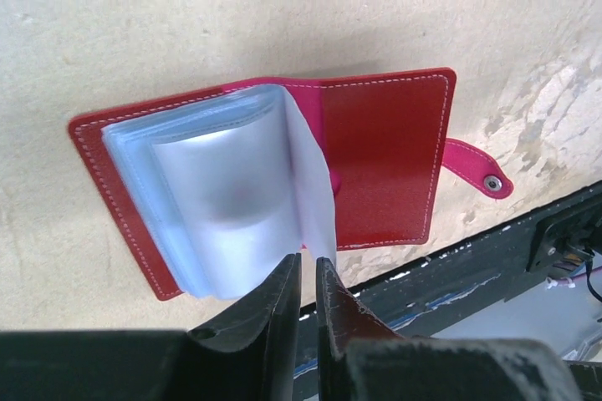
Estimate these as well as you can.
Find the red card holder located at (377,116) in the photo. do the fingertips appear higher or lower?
lower
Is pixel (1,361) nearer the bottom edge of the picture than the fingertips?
yes
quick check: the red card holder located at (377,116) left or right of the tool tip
right
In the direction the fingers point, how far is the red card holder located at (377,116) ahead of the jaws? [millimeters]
53
